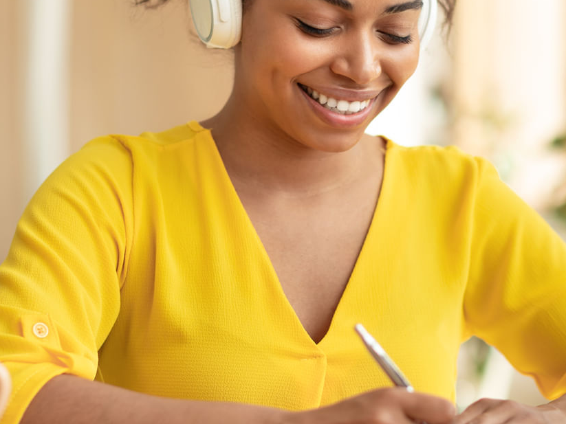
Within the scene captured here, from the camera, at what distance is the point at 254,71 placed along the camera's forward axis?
137 centimetres

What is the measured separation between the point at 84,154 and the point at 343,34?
29cm

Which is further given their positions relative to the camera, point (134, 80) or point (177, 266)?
point (134, 80)

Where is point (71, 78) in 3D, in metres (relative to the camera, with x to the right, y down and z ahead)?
(-1.00, -0.63, 6.36)

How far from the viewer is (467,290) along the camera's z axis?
145cm

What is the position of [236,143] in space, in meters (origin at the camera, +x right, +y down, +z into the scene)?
(-0.05, -0.07, 1.44)

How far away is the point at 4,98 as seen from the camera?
6350 millimetres

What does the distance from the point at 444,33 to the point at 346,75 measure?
1.07ft

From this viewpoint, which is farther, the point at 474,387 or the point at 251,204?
the point at 474,387

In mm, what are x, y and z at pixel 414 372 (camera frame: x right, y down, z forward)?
(135, 164, 1359)

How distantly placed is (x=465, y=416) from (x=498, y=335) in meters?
0.40

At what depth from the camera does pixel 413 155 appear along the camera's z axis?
149 centimetres

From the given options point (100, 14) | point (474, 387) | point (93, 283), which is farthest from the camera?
point (100, 14)

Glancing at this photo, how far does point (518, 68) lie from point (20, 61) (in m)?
2.56

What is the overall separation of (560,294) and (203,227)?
1.23 feet

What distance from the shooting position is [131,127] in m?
6.48

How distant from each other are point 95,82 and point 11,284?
208 inches

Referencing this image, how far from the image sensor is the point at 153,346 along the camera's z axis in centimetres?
132

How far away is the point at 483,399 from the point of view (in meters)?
1.07

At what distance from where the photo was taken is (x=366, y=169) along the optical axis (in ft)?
4.82

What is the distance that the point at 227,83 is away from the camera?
6734 millimetres

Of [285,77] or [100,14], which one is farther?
[100,14]

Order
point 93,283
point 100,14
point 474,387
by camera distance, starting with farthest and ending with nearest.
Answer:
1. point 100,14
2. point 474,387
3. point 93,283
